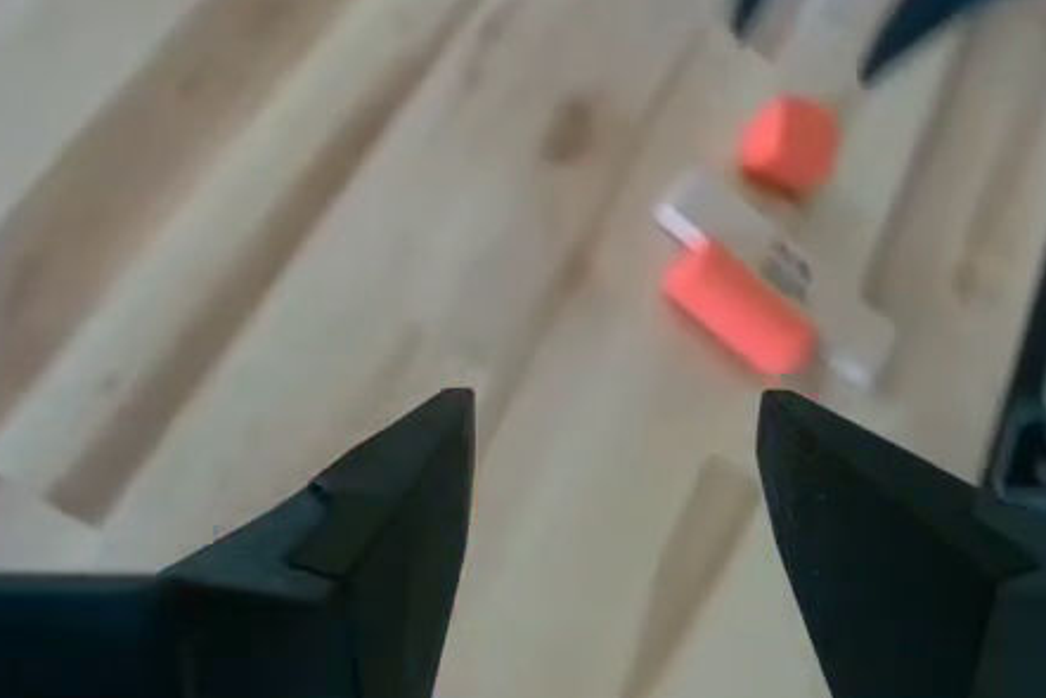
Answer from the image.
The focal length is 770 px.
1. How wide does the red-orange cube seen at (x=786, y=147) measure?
Roughly 0.042 metres
